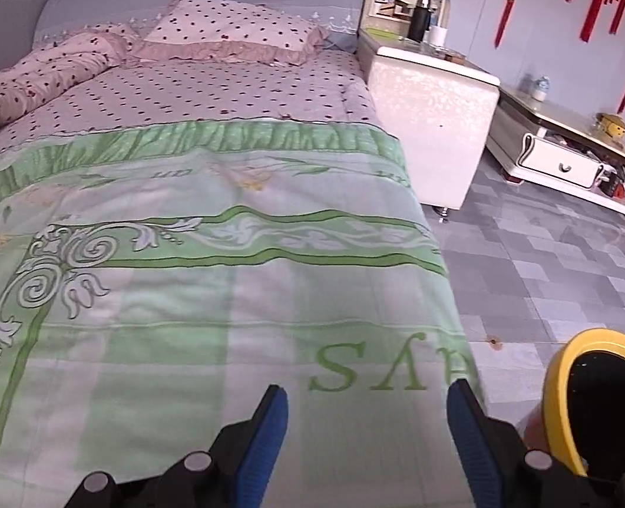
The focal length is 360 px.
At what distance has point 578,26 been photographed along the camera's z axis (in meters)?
1.629

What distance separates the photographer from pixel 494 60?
1.930 metres

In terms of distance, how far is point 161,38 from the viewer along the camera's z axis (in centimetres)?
128.2

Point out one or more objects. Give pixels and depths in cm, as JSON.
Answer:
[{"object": "bed", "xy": [160, 266], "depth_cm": 38.7}, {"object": "low white TV cabinet", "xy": [578, 160], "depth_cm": 163.8}, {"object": "white nightstand", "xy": [434, 118], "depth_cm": 113.3}]

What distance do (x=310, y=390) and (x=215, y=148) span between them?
485 mm

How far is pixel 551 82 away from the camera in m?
1.947

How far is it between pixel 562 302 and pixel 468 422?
4.363 feet

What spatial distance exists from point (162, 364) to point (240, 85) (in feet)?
3.214

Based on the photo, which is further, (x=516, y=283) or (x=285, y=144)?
(x=516, y=283)

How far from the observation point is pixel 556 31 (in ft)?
5.564

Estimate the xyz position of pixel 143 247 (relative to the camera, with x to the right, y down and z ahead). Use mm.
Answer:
(-207, -13, 409)

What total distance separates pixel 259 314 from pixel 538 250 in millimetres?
1417

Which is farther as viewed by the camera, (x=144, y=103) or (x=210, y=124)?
(x=144, y=103)

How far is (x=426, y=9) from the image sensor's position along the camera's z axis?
4.795ft

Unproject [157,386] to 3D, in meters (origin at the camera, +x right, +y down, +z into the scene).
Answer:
(-0.135, 0.106, 0.274)

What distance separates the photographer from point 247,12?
4.531 feet

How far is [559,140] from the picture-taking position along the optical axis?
5.514ft

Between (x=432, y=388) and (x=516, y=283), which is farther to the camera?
(x=516, y=283)
